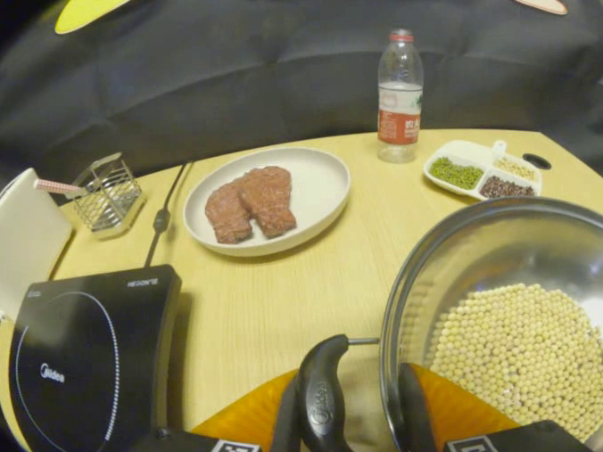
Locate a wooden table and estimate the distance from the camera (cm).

(278, 296), 24.4 cm

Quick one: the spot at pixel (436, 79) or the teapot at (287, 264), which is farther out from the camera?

not in this picture

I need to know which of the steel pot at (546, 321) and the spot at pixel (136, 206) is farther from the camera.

spot at pixel (136, 206)

